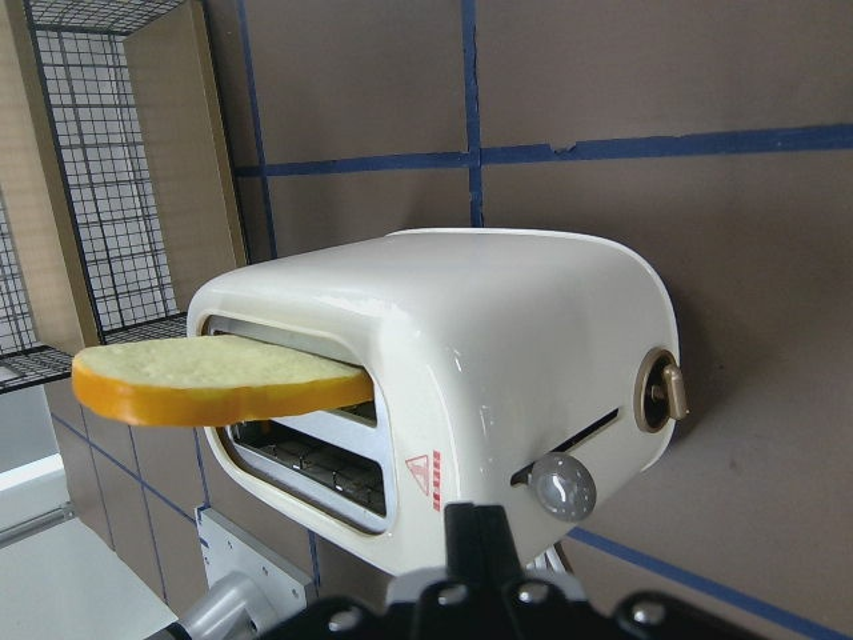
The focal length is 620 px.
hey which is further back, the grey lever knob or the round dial the round dial
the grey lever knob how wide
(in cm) 2.5 cm
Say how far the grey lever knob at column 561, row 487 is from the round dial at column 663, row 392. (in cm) 9.7 cm
